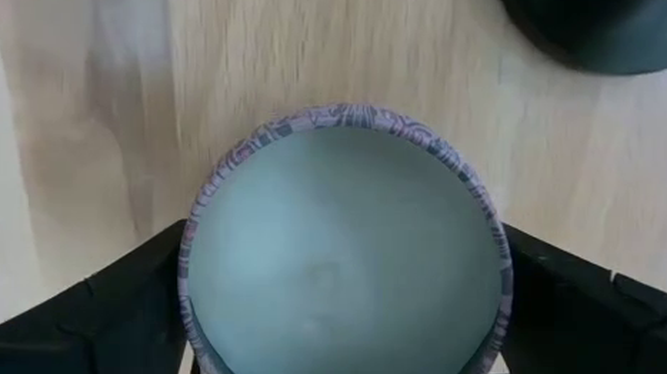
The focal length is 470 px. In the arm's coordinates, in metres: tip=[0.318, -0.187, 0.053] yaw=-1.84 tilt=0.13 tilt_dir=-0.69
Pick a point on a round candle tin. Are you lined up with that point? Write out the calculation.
Round candle tin: pixel (344, 260)
Where the gripper would land: (346, 246)
Gap right in the picture ≈ -0.003 m
Gap up in the picture ≈ 0.003 m
Picture right, in the arm's axes = (cos(yaw), sin(yaw)) = (cos(-1.84), sin(-1.84)) = (-0.266, -0.964)
Picture up, in the arm's axes = (-sin(yaw), cos(yaw)) = (0.964, -0.266)
Move = gap right × picture right + gap up × picture up = -0.003 × (-0.266, -0.964) + 0.003 × (0.964, -0.266) = (0.004, 0.002) m
Goal = tip + move = (0.318, -0.187) + (0.004, 0.002) = (0.322, -0.185) m
Distance to move = √(0.004² + 0.002²) = 0.004 m
Lined up (within 0.02 m)? 0.004 < 0.02, so yes
